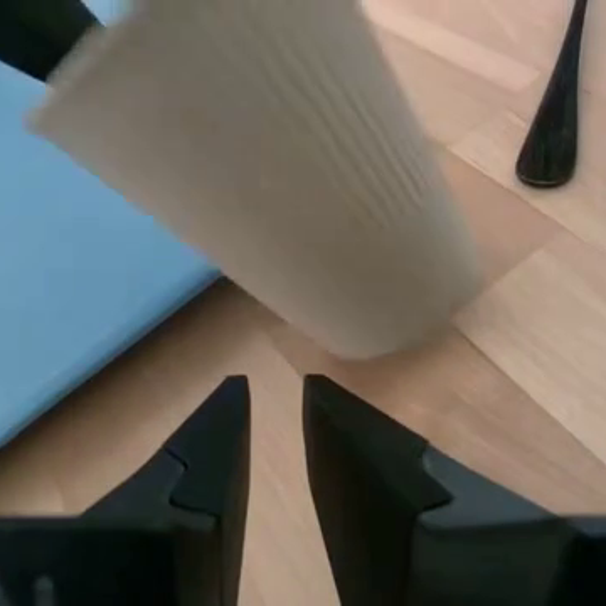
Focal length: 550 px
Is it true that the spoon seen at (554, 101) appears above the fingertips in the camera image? yes
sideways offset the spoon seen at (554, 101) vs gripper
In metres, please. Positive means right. 0.100
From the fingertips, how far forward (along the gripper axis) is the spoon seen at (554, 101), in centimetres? 10.2
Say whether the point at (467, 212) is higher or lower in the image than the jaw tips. higher
